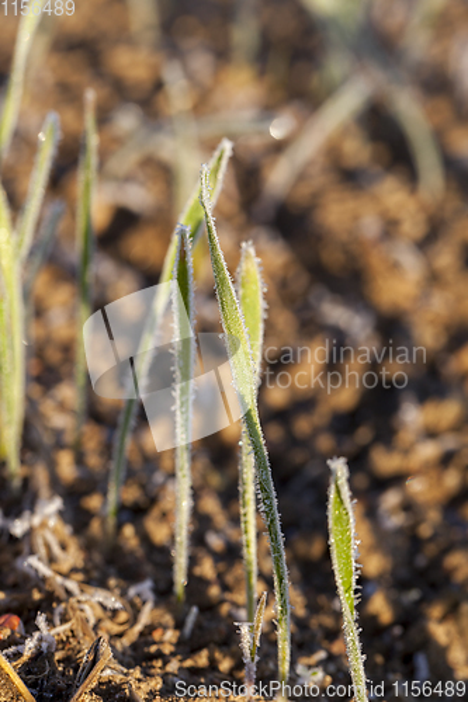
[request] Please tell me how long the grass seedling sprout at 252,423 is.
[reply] About 98 millimetres
